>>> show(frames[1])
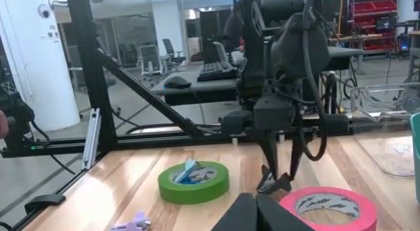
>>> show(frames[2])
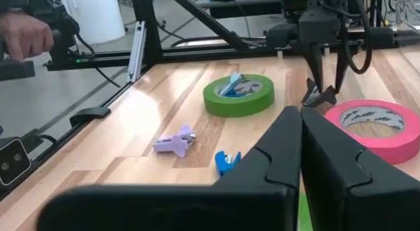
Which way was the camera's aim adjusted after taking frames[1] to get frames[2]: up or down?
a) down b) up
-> a
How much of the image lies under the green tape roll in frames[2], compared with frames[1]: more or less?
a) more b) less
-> a
